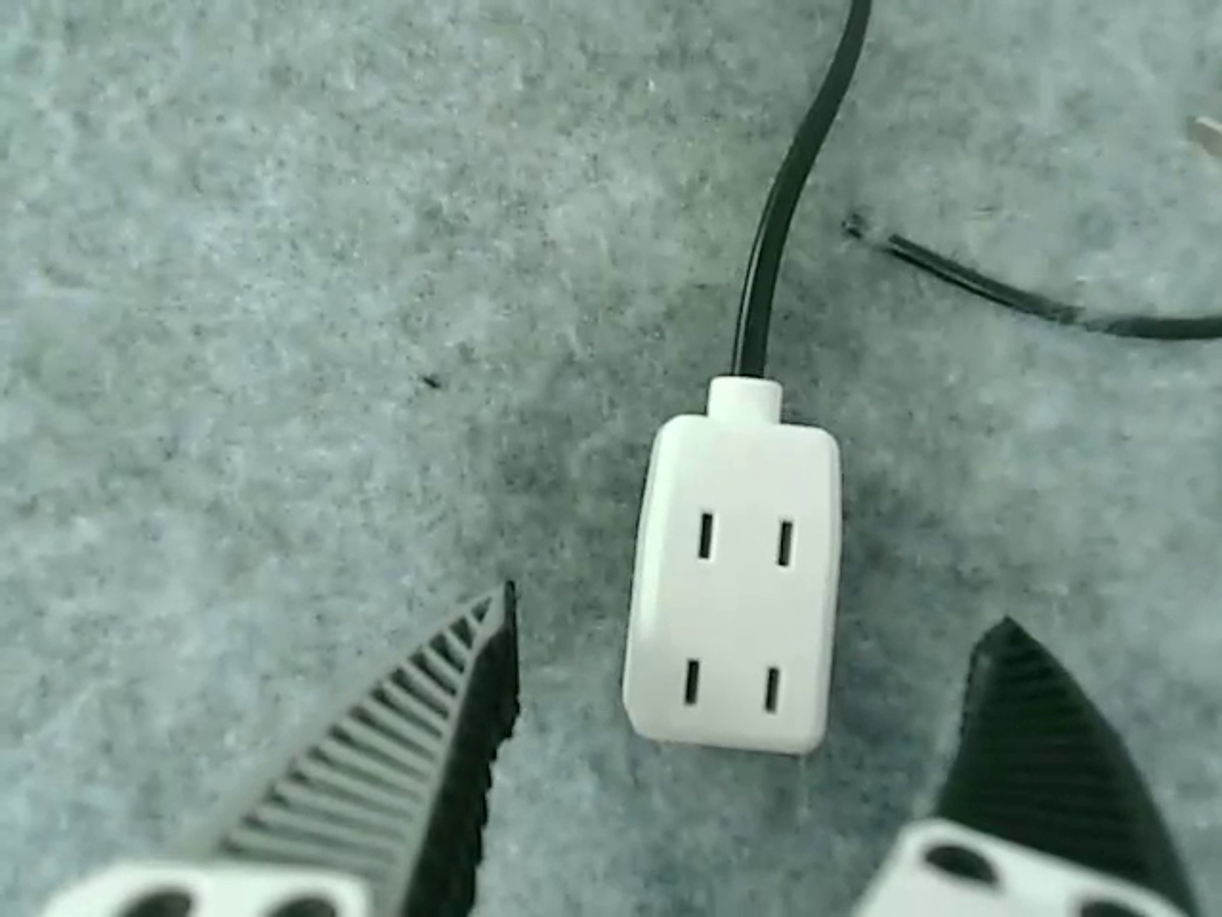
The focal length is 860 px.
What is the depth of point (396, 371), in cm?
15.0
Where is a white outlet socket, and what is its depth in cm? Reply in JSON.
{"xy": [736, 583], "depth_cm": 12.2}
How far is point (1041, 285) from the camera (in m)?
0.152
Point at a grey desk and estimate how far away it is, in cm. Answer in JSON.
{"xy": [251, 287], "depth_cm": 15.1}
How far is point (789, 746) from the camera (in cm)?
12.1
